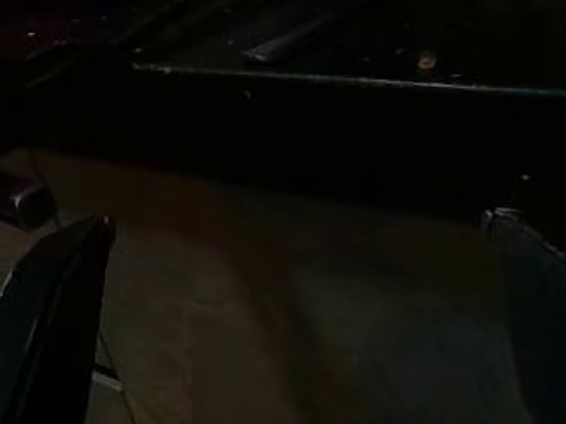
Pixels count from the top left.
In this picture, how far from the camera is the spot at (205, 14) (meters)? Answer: Around 0.328m.
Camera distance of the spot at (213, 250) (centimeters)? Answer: Around 35.9cm.
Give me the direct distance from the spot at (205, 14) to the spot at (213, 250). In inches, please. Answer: Around 4.6in.
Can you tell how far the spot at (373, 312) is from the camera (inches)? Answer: Around 12.7in.
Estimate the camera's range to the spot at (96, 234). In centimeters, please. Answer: Around 9.7cm.
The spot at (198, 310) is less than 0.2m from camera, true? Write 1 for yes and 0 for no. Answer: 0
